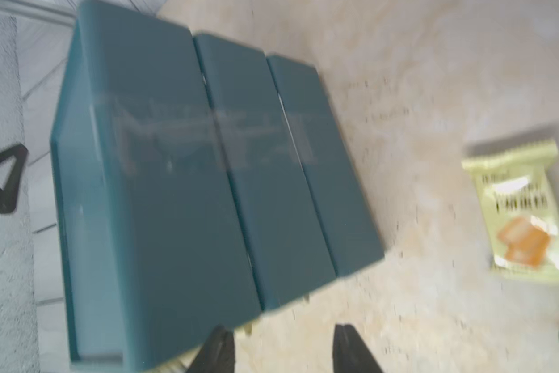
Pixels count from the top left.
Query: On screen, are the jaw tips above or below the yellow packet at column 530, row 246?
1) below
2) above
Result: 1
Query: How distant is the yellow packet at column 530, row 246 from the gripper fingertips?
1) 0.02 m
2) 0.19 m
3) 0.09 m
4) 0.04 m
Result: 2
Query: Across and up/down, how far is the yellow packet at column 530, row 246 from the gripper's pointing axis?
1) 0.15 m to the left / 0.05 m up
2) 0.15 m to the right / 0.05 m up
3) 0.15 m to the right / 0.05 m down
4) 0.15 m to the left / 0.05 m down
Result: 3
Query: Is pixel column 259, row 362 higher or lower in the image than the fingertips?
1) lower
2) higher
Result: 1
